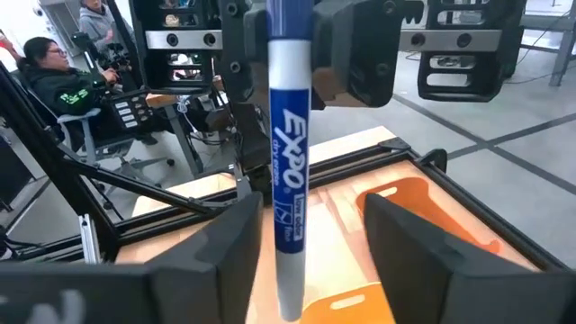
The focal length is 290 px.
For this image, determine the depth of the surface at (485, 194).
Somewhere near 1.615 m.
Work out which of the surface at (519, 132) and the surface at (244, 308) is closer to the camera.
The surface at (244, 308) is closer to the camera.
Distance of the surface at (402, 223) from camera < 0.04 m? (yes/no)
no
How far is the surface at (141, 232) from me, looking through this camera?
Estimated at 0.655 m.
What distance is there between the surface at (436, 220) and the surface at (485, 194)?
1.385 m or so.
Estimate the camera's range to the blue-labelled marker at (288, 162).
About 0.094 m from the camera.
